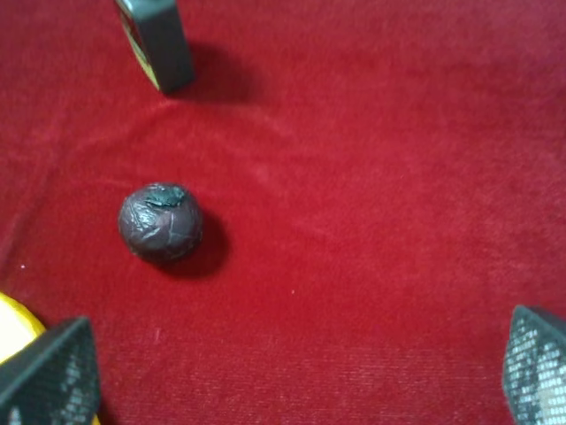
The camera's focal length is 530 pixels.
| spatial distance point [364, 213] to the ball near [159, 223] (inches) | 6.3 |
| depth reading for the ball near [159, 223] (inches) | 14.2 |
| farther of point [71, 161] and point [302, 364] | point [71, 161] |
| point [92, 289] range from camera (inches) | 15.7 |
| viewer distance to point [551, 264] (inches) | 15.9 |
| point [172, 141] vs point [434, 360] closest | point [434, 360] |
